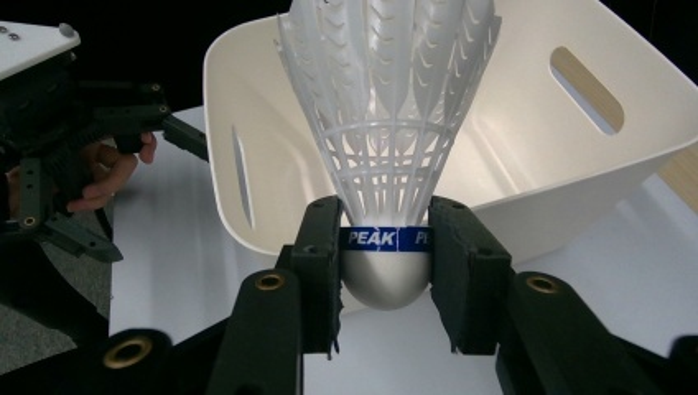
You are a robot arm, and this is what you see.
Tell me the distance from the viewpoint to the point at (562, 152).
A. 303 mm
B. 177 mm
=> A
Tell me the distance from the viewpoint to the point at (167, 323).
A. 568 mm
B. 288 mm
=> B
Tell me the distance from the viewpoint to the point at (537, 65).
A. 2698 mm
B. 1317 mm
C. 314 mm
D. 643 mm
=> C
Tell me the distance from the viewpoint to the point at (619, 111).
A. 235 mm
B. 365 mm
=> B
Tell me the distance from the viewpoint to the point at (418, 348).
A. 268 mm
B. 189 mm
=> A
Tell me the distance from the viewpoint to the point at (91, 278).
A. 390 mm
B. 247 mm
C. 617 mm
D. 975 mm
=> D
